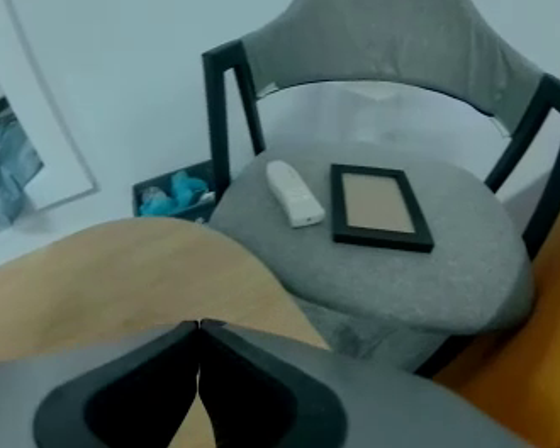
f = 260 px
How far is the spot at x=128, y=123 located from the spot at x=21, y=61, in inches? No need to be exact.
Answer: 13 inches
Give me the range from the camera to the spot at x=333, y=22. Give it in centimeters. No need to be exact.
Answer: 43 centimeters
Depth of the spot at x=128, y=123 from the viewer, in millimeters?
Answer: 583 millimeters
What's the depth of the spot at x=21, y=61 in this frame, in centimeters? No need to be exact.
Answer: 32 centimeters
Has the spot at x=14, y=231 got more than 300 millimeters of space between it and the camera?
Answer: Yes
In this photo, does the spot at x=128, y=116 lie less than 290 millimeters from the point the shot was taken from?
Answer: No
